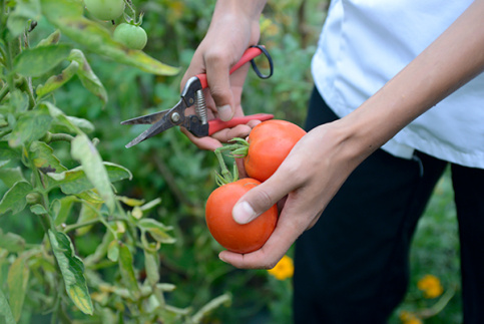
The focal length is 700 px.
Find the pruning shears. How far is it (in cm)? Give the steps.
Position in the image: (199, 105)
Endpoints: (127, 145), (272, 69)
Apparent span = √((272 - 127)² + (145 - 69)²) = 164 px
True span ≈ 18.6 cm
Depth = focal length · true span / apparent span = 700 · 18.6 / 164 = 79.4 cm
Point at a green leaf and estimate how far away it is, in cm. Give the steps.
Position in the image: (71, 271)
Endpoints: (55, 232), (89, 314)
Apparent span = √((89 - 55)² + (314 - 232)²) = 89 px
True span ≈ 7.9 cm
Depth = focal length · true span / apparent span = 700 · 7.9 / 89 = 62.1 cm
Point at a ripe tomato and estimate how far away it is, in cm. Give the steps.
Position in the image: (232, 228)
Endpoints: (215, 189), (259, 248)
Apparent span = √((259 - 215)² + (248 - 189)²) = 74 px
True span ≈ 7.3 cm
Depth = focal length · true span / apparent span = 700 · 7.3 / 74 = 69.1 cm
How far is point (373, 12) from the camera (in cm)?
79.3
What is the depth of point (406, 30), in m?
0.782
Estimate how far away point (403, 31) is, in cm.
78.4
